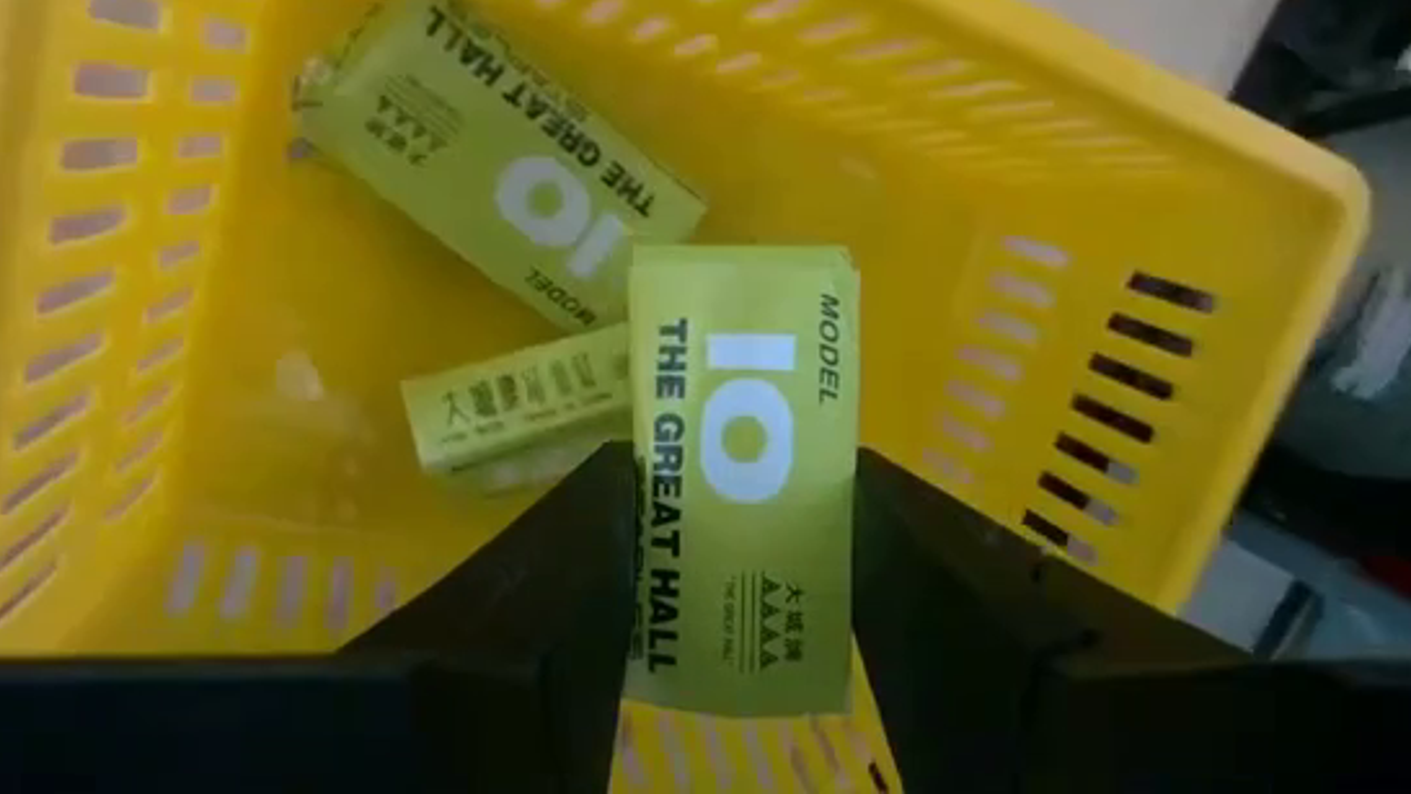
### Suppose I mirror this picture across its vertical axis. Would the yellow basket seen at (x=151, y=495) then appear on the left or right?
right

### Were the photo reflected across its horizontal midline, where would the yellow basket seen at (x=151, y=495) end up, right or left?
left

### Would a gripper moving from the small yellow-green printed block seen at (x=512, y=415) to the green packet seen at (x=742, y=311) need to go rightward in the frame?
yes

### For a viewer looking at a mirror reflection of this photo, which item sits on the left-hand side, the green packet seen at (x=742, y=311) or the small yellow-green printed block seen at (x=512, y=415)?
the green packet

